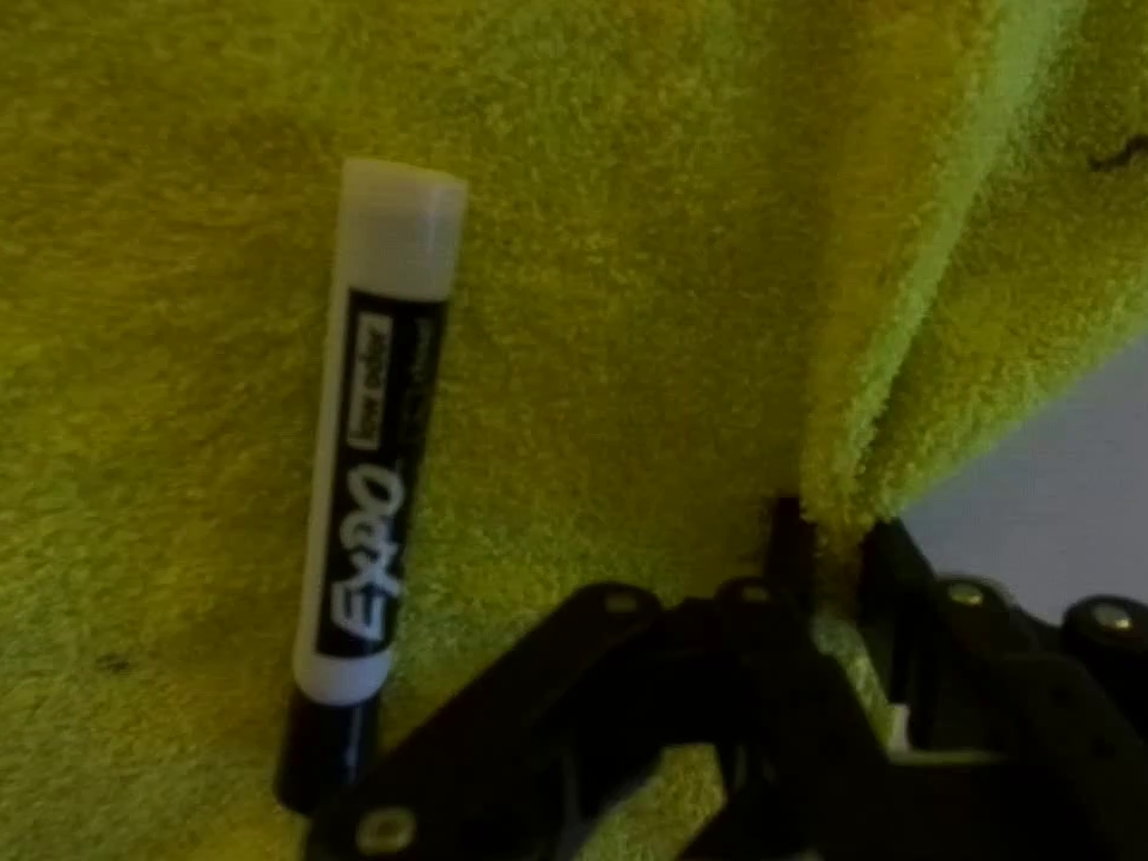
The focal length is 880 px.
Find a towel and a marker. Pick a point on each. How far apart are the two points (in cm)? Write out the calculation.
Towel: at (842, 213), depth: about 14.6 cm
Marker: at (402, 201), depth: about 12.7 cm
Difference in the image plane: about 6.7 cm
Depth difference = 14.6 - 12.7 = 1.9 cm
Total distance = sqrt(difference in the image plane^2 + depth difference^2) = sqrt(6.7^2 + 1.9^2) = 7.0 cm
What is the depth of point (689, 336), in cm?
15.1
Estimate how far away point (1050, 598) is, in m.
0.179
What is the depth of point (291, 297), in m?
0.145
